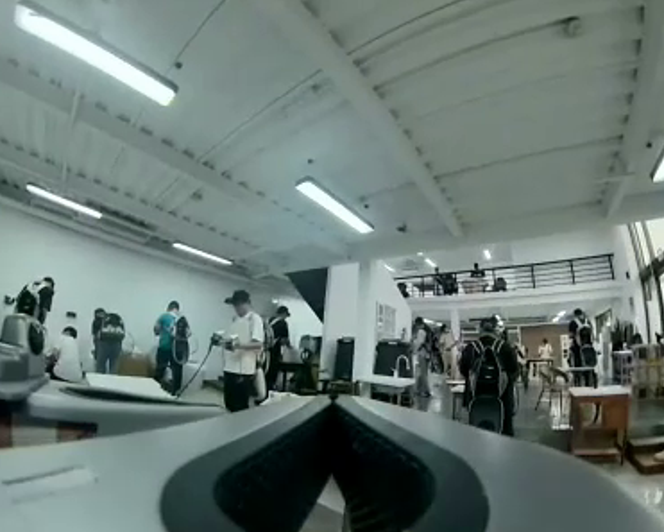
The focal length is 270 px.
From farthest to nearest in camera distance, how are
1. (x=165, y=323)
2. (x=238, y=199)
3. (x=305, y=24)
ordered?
(x=165, y=323) → (x=238, y=199) → (x=305, y=24)

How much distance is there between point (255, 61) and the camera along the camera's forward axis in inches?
57.04

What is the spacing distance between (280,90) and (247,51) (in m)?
0.360

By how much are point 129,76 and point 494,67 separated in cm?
219.1

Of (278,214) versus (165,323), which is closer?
(278,214)

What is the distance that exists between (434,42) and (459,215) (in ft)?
7.523

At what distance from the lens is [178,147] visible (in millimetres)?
2297

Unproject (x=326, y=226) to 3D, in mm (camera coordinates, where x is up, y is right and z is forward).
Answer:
(567, -77, 3854)

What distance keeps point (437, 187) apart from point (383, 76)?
137.2cm

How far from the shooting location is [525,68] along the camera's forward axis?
48.70 inches

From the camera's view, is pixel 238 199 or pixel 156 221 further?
pixel 156 221

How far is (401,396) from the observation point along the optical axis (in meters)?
3.401

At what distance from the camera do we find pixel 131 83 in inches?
47.68

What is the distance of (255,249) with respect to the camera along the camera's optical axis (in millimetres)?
4691

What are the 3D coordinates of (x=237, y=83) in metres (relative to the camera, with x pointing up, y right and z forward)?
(1.266, -0.663, 1.614)

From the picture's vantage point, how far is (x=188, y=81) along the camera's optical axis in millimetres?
1579

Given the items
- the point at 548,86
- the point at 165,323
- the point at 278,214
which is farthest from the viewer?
the point at 165,323

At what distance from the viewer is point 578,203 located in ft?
8.010

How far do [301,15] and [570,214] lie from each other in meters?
3.423

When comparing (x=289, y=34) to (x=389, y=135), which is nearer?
(x=289, y=34)

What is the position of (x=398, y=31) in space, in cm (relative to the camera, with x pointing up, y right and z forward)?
(130.8, 36.4, 119.9)

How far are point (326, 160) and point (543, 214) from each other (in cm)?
269.9

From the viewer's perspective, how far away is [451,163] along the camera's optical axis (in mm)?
2272
